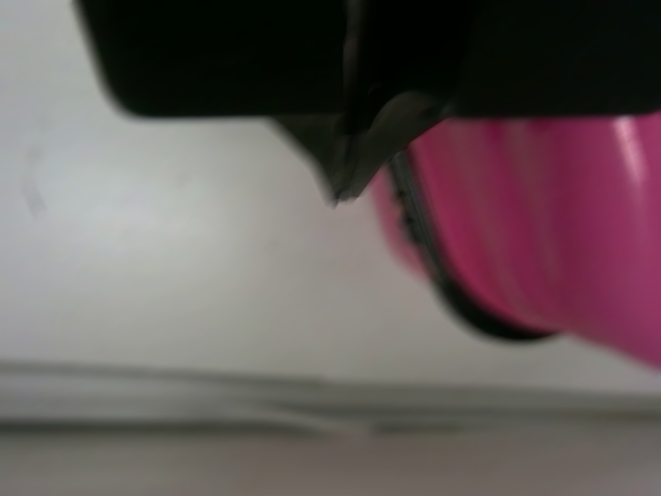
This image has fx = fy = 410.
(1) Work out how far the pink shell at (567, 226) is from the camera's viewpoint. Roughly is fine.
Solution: The pink shell at (567, 226) sits about 123 millimeters away.
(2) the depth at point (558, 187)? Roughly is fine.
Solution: 120 millimeters from the camera.
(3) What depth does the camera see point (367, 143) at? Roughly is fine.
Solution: It's roughly 91 millimeters from the lens.
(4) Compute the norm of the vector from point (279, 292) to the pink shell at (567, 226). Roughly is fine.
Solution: ~237 millimeters
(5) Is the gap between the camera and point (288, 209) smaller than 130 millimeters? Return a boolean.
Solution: false
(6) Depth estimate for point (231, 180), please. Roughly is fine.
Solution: It's roughly 303 millimeters from the lens.
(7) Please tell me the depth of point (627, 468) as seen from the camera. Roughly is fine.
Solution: The camera is 345 millimeters from point (627, 468).
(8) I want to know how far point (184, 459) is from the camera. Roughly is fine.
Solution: Maybe 305 millimeters.
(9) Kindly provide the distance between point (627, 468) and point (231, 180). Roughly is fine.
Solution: Just about 407 millimeters.
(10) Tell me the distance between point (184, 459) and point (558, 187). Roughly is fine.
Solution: Just about 311 millimeters.
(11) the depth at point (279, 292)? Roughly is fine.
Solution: About 327 millimeters from the camera.
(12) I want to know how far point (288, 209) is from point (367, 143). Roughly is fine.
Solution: About 228 millimeters apart.
